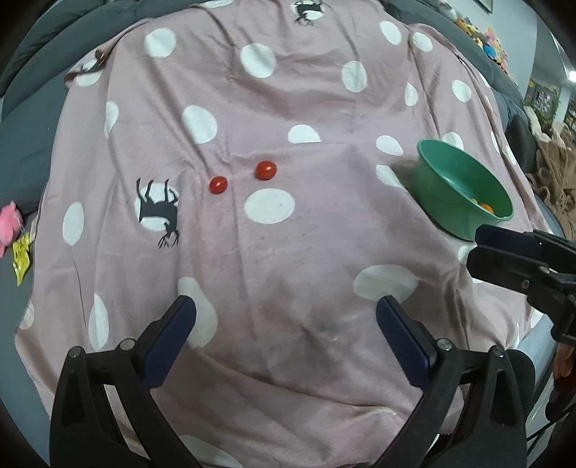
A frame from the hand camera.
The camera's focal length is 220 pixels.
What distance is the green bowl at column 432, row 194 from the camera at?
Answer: 26.0cm
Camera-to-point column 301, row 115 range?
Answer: 38.4cm
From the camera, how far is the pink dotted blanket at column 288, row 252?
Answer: 24.8cm
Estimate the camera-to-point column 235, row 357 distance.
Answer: 14.7cm
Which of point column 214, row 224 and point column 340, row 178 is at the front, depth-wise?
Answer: Point column 214, row 224
